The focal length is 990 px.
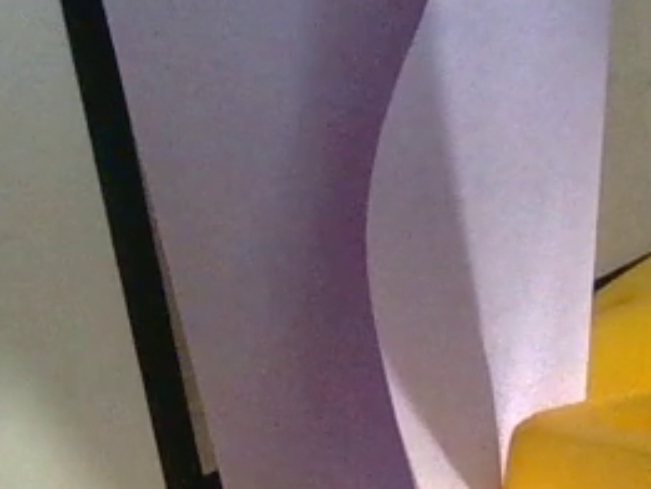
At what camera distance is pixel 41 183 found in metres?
0.082

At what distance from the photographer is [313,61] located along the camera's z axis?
0.100 m

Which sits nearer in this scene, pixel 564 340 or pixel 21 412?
pixel 21 412

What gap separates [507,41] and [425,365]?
0.114 feet

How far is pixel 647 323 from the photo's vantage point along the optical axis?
122 millimetres

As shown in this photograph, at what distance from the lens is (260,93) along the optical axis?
3.77 inches

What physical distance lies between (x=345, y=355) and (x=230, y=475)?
1.8 centimetres

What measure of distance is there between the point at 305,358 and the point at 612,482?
3.3cm

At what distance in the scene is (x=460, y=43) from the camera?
0.099 metres

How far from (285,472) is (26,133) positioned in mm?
42

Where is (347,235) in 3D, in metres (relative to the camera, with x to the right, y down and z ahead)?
(0.003, -0.001, 0.104)

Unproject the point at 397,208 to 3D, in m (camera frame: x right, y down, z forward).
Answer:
(0.007, -0.004, 0.097)

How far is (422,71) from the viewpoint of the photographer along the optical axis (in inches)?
3.83

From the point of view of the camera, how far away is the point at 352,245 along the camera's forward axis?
0.344 ft

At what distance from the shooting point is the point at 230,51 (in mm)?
93

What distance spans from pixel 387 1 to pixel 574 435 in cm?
4.9

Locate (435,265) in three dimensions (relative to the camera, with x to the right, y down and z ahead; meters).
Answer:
(0.011, 0.002, 0.099)

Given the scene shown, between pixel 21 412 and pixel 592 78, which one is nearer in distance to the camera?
pixel 21 412

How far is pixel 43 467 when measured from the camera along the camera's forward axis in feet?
0.274

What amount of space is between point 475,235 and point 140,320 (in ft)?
0.114

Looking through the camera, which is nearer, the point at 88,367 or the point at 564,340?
the point at 88,367
